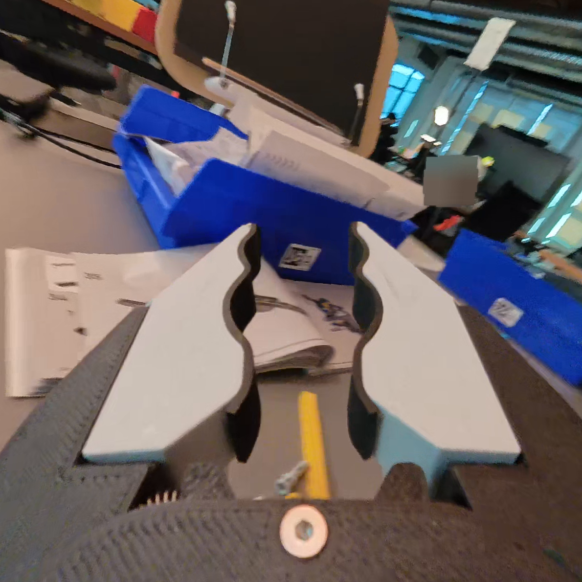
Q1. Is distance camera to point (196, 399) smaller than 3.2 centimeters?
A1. No

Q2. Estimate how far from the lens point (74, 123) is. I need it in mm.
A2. 538 millimeters

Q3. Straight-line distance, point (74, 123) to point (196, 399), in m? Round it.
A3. 0.60 meters

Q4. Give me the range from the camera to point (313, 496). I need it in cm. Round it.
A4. 21 centimeters

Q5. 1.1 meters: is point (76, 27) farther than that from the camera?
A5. Yes

